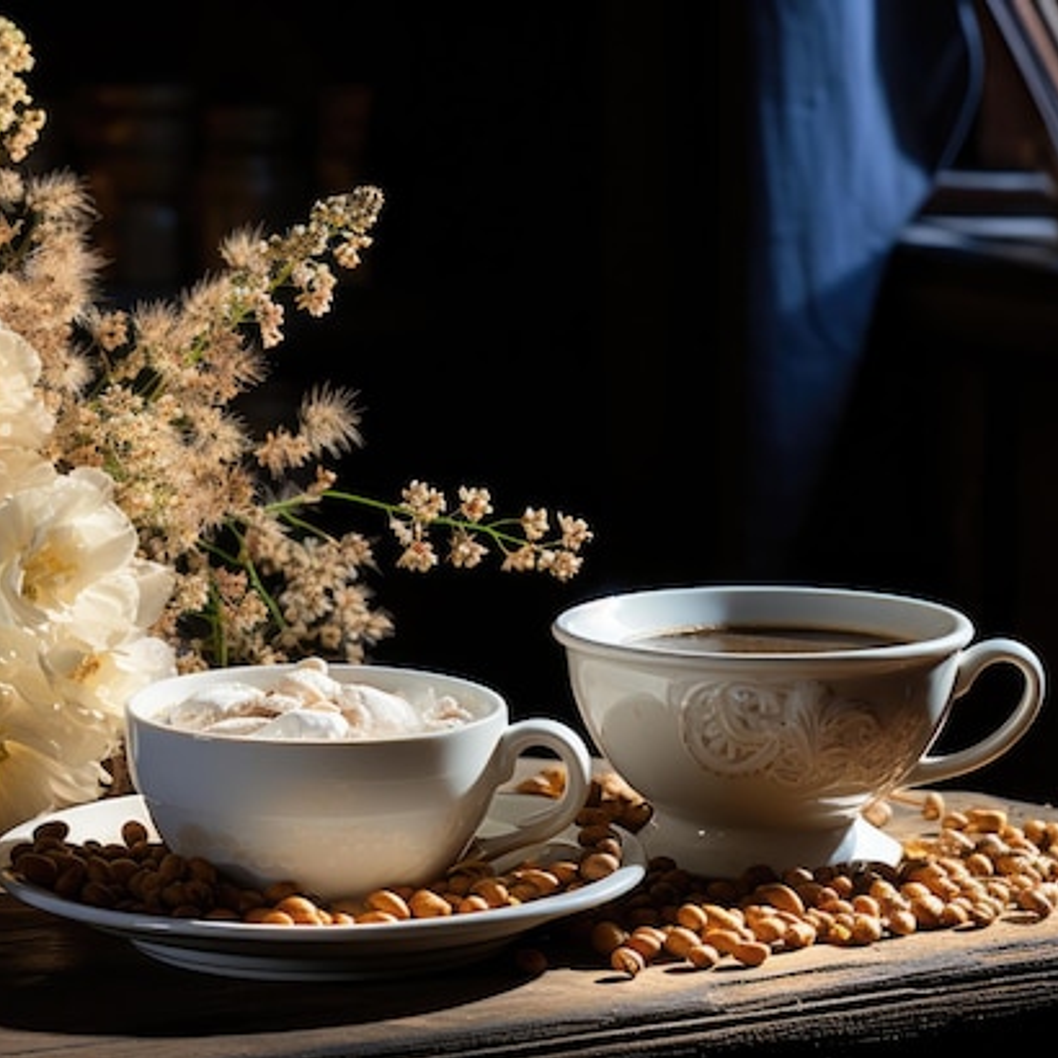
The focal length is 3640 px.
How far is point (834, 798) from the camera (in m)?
0.920
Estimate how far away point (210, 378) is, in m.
0.994
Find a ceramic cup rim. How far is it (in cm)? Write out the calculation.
Location: (780, 605)
Opposite edges: (553, 625), (971, 625)
Span in pixels = 971 − 553 = 418 px
Real span ≈ 11.0 cm
Distance from the camera = focal length × real span ÷ span in pixels = 3640 × 11.0 ÷ 418 = 95.8 cm
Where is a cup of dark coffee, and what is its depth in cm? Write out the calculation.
Location: (780, 710)
Opposite edges: (584, 716), (1038, 710)
Span in pixels = √((1038 − 584)² + (716 − 710)²) = 454 px
Real span ≈ 11.5 cm
Distance from the camera = focal length × real span ÷ span in pixels = 3640 × 11.5 ÷ 454 = 92.2 cm
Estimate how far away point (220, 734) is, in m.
0.876
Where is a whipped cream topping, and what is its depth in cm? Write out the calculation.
Location: (313, 708)
Opposite edges: (171, 708), (470, 716)
Span in pixels = √((470 − 171)² + (716 − 708)²) = 299 px
Real span ≈ 7.3 cm
Distance from the camera = focal length × real span ÷ span in pixels = 3640 × 7.3 ÷ 299 = 88.9 cm
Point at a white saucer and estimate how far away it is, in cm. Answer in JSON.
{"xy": [313, 943], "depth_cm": 84.3}
